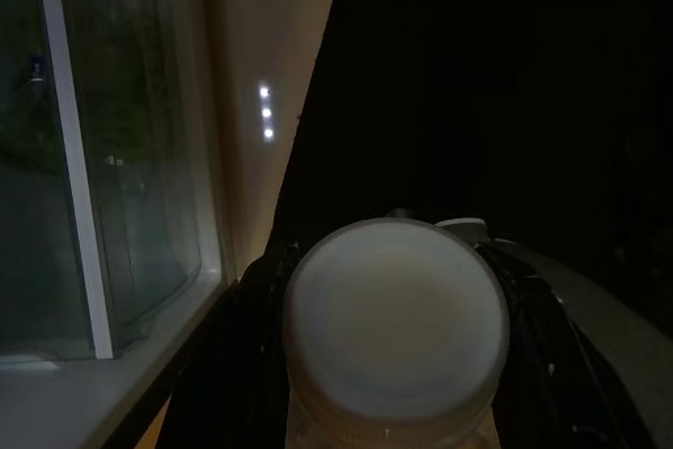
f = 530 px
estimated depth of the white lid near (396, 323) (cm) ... 8.2
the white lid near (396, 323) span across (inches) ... 1.3
